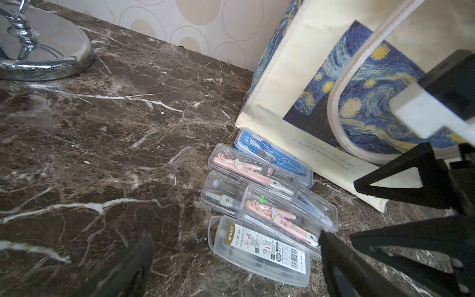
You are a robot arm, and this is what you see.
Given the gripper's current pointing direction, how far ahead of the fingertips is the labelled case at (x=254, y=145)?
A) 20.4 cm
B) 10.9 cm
A
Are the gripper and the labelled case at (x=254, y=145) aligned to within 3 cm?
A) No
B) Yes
A
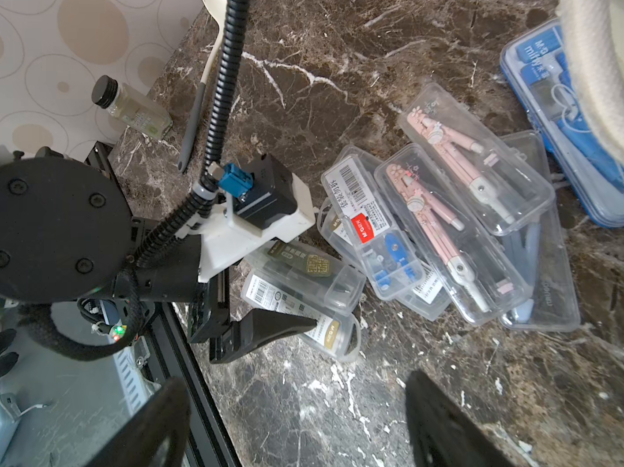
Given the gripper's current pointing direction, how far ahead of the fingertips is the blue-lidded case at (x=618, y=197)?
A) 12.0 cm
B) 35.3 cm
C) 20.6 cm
A
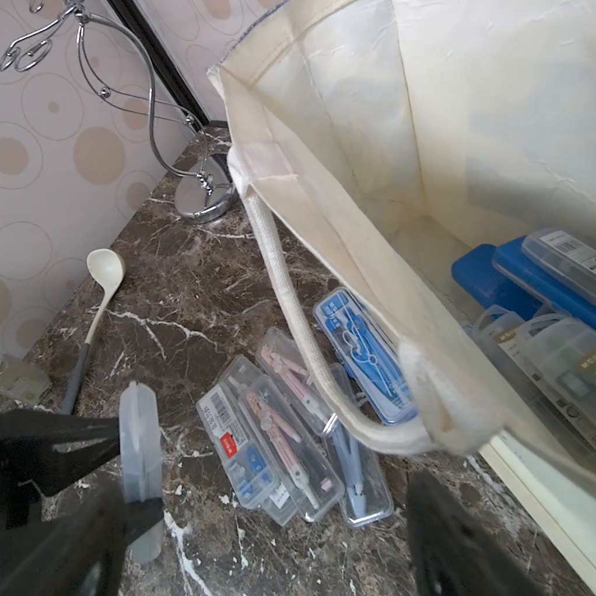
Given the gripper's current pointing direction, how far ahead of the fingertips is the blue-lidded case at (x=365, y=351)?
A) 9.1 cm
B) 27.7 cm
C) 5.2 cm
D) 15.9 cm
B
